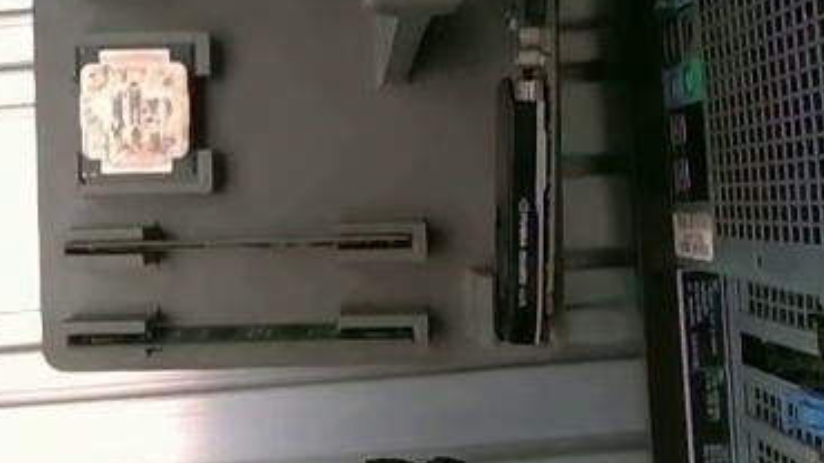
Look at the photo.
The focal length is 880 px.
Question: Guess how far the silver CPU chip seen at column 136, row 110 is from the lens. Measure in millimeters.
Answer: It's 347 mm away.

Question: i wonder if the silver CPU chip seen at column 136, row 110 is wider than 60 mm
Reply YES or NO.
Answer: NO.

